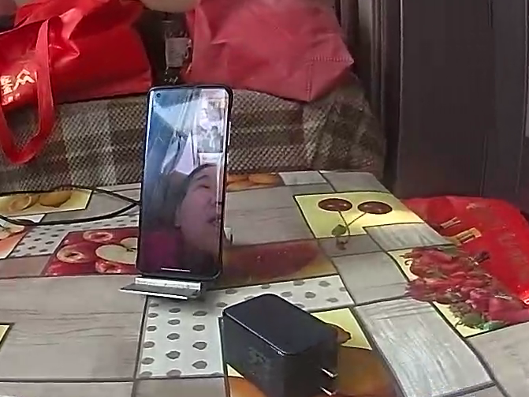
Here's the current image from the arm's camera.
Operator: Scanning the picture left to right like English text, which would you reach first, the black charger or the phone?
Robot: The phone
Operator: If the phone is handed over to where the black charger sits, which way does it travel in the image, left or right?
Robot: Right
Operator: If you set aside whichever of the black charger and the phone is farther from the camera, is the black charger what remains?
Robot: Yes
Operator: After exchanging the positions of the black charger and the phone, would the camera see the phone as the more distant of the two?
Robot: No
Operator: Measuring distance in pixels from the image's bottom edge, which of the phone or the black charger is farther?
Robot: The phone
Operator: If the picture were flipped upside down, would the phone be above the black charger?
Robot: No
